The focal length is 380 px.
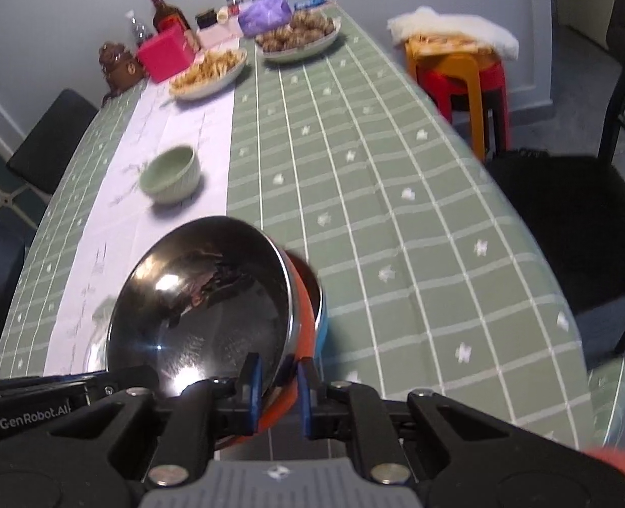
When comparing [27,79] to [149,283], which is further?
[27,79]

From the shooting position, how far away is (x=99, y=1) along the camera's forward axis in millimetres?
862

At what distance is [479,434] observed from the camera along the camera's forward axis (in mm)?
72

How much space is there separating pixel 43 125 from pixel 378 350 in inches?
42.04

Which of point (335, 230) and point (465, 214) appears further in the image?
point (335, 230)

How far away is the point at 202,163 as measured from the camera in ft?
1.90

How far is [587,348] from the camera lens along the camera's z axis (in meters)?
0.80

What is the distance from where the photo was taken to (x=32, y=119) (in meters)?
1.11

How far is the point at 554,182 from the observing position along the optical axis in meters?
0.72

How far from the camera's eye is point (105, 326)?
425mm

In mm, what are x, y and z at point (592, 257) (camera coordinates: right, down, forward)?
(557, -3, 598)

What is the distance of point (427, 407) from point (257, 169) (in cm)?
47.6

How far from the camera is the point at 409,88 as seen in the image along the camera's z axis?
532mm

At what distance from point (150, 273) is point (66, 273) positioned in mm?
456

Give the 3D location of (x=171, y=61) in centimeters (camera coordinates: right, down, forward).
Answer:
(-37.3, -53.4, 89.1)

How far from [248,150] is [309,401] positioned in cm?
51.1

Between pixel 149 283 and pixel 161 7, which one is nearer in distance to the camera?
pixel 149 283

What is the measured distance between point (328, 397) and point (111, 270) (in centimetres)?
49.0

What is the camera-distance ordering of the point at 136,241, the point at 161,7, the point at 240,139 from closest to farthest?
the point at 136,241 → the point at 240,139 → the point at 161,7

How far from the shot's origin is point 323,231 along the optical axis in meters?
0.41

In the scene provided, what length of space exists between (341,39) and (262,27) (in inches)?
11.48

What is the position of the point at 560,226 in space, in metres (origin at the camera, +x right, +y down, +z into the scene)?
(0.513, -0.062, 0.657)

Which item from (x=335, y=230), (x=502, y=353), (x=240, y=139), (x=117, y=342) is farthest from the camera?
(x=240, y=139)
